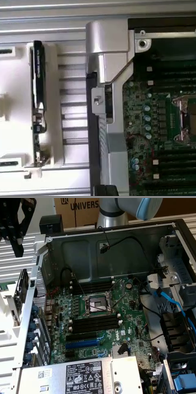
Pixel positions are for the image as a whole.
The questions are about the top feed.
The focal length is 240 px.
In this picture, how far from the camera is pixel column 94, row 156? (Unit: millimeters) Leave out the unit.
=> 355
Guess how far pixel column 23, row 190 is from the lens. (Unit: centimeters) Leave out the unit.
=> 36.4
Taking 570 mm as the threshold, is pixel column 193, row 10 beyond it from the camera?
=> no
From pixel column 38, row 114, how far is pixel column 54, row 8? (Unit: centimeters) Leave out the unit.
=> 19.0
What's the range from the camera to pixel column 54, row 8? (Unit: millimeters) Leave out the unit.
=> 385
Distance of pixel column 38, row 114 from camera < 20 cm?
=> no
